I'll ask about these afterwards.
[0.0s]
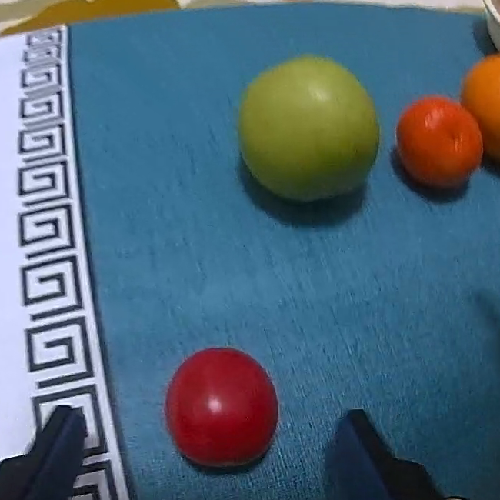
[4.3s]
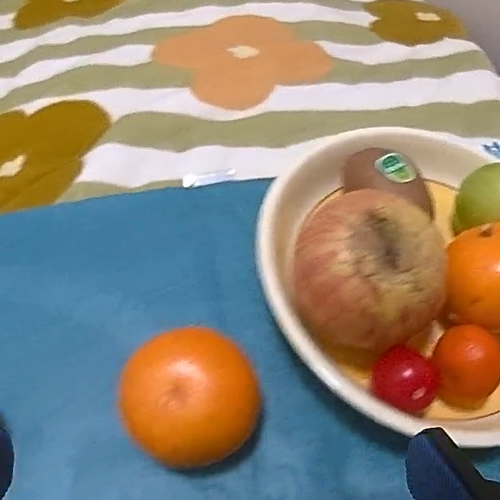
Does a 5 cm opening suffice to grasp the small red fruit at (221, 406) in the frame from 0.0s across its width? yes
